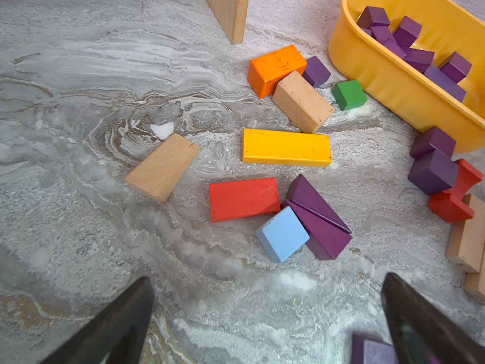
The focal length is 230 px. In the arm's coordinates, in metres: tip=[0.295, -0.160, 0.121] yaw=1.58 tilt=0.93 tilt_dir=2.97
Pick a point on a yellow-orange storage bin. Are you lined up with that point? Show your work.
Yellow-orange storage bin: pixel (388, 85)
Spot straight below the gripper: (238, 277)
Offset right in the picture ≈ 0.158 m
Offset up in the picture ≈ 0.183 m
Picture right, in the arm's axes = (cos(yaw), sin(yaw)) = (cos(1.58), sin(1.58)) = (-0.009, 1.000)
Picture up, in the arm's axes = (-sin(yaw), cos(yaw)) = (-1.000, -0.009)
Move = offset right × picture right + offset up × picture up = 0.158 × (-0.009, 1.000) + 0.183 × (-1.000, -0.009) = (-0.184, 0.156) m
Goal = tip + move = (0.295, -0.160) + (-0.184, 0.156) = (0.111, -0.004) m
Length of the move = √((-0.184)² + 0.156²) = 0.241 m
Lined up (within 0.02 m)? 0.241 ≥ 0.02, so no
